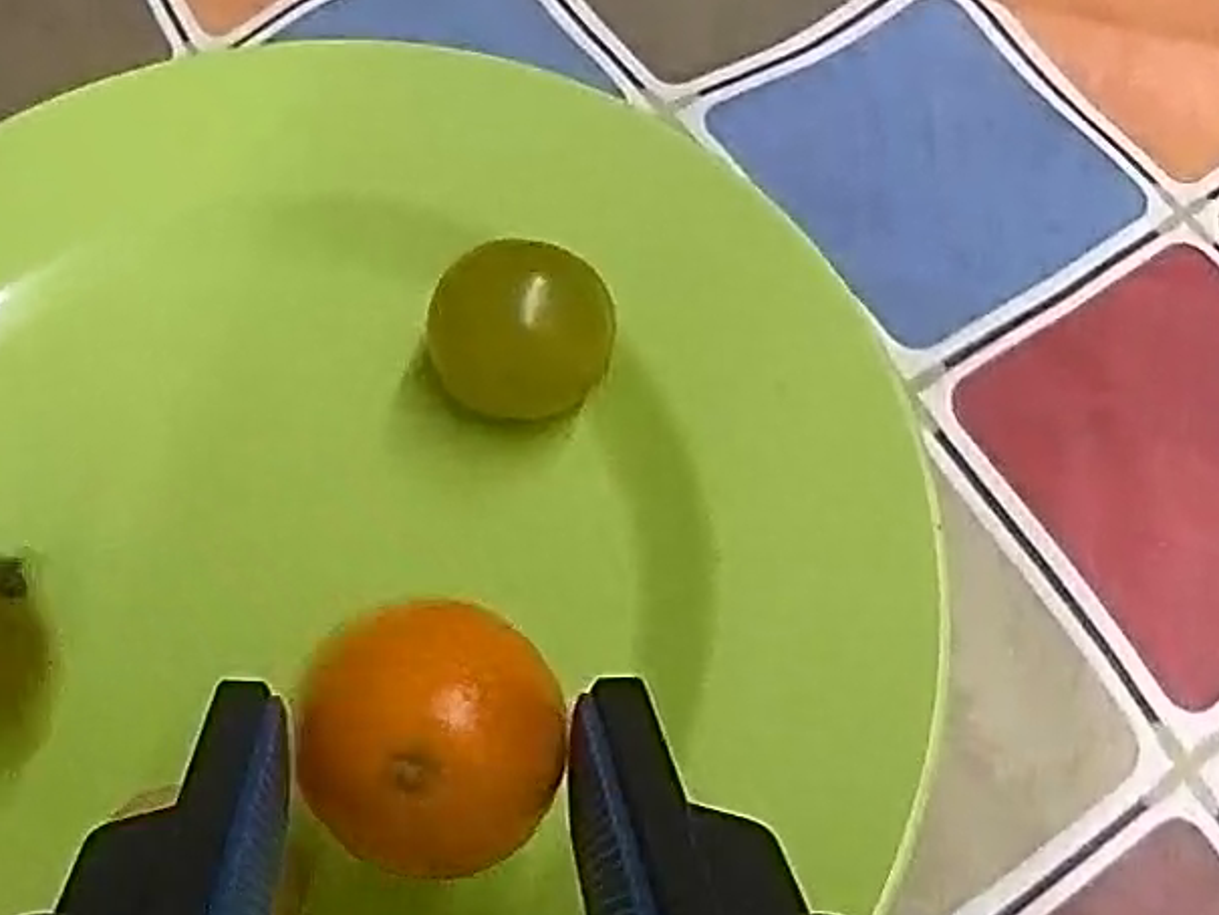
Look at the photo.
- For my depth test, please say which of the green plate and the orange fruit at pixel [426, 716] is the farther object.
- It would be the green plate.
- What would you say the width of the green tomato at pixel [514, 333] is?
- roughly 29 mm
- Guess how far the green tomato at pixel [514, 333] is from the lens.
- Roughly 184 mm from the viewpoint.
